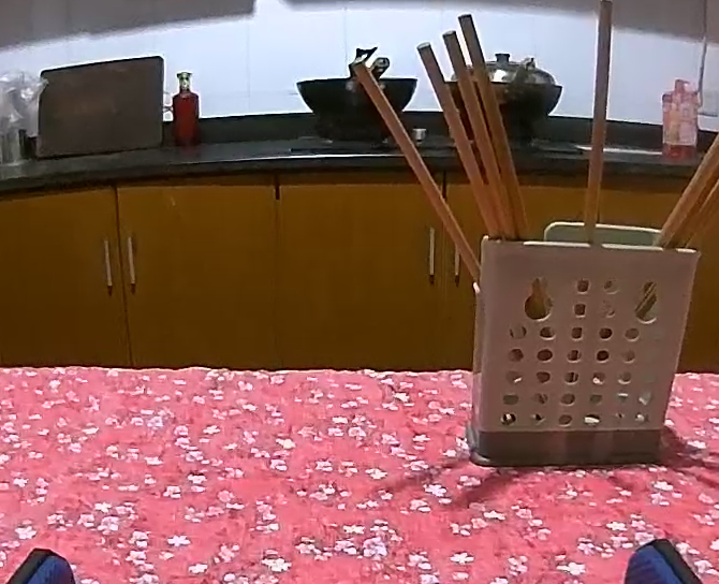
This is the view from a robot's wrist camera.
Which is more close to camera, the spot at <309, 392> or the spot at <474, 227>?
spot at <309, 392>
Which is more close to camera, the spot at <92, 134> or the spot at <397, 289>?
spot at <397, 289>
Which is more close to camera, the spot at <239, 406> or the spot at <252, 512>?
spot at <252, 512>
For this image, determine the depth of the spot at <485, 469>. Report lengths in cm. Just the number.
39.7
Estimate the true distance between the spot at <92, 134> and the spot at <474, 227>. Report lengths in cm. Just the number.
121.0
